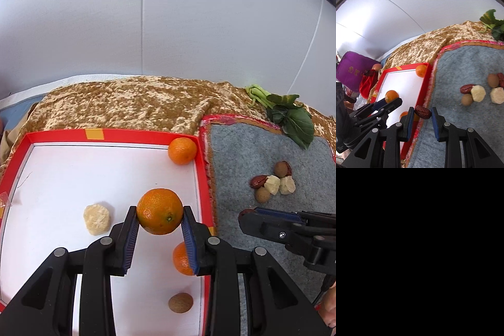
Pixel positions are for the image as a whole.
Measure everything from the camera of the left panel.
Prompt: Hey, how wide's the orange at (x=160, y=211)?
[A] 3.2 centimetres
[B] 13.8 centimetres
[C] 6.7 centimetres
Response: [A] 3.2 centimetres

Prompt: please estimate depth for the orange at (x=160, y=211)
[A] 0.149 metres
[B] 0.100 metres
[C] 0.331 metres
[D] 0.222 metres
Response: [B] 0.100 metres

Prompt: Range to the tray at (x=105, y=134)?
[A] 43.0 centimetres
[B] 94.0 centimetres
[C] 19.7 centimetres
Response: [C] 19.7 centimetres

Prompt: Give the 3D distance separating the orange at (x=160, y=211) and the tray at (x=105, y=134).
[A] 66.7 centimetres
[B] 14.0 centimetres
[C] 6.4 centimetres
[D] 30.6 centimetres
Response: [B] 14.0 centimetres

